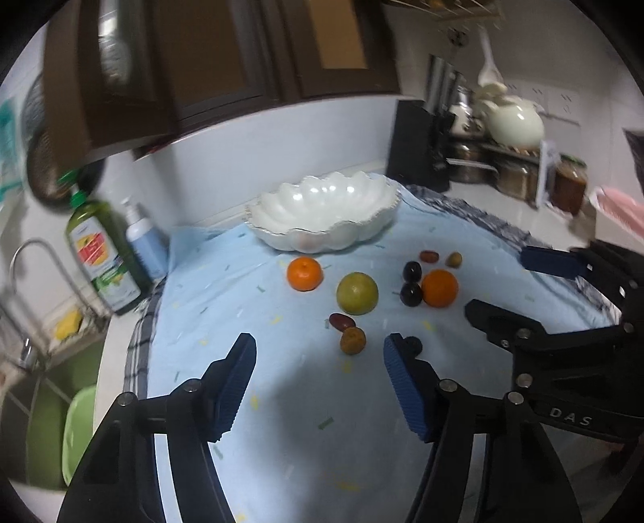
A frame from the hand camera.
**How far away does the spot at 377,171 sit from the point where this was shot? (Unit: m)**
The depth is 0.624 metres.

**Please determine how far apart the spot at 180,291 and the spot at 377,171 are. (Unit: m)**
approx 0.562 metres

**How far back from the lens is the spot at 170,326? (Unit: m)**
Its depth is about 0.311 metres.

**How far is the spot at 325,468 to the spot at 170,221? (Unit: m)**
That's roughly 0.517 metres.

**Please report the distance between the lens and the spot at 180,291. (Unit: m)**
Estimated at 0.386 metres.

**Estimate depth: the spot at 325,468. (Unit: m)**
Its depth is about 0.149 metres.

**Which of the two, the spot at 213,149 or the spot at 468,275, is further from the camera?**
The spot at 213,149, it's more distant.

